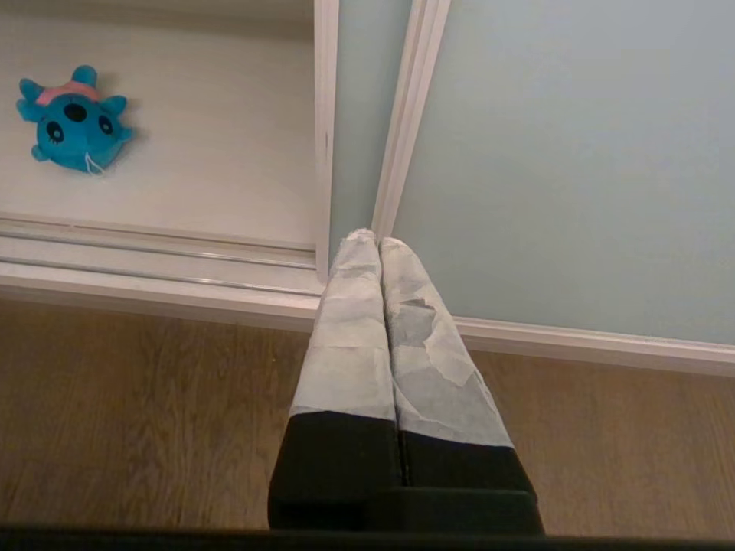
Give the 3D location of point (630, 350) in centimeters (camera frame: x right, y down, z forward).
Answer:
(35.4, 10.1, 69.3)

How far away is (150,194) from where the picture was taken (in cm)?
70.5

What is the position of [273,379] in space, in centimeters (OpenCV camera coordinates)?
(-13.3, 14.6, 68.3)

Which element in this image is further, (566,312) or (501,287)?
(566,312)

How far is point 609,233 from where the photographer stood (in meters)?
0.475

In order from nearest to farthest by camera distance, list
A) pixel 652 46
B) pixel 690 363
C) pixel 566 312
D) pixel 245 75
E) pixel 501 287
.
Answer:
pixel 652 46 → pixel 501 287 → pixel 566 312 → pixel 690 363 → pixel 245 75

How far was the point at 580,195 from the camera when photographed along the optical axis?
1.401 ft

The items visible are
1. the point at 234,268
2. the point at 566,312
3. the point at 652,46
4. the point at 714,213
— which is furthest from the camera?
the point at 234,268

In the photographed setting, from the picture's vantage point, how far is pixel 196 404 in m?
0.655

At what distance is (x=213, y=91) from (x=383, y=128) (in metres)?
0.504

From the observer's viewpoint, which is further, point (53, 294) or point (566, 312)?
point (53, 294)

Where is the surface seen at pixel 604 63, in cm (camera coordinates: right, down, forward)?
(14.5, -13.1, 31.4)

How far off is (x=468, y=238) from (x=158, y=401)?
0.465 metres

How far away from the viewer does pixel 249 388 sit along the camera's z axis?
67.4cm

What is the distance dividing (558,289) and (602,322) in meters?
0.117

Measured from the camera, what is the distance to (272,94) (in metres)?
0.806

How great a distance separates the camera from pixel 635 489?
2.242 ft

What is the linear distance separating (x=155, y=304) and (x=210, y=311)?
3.20 inches

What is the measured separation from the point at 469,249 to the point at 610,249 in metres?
0.134

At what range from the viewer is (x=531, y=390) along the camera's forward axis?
723 millimetres

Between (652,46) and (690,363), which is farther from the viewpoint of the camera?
(690,363)

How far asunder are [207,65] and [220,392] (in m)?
0.547

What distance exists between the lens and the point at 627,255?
0.509m
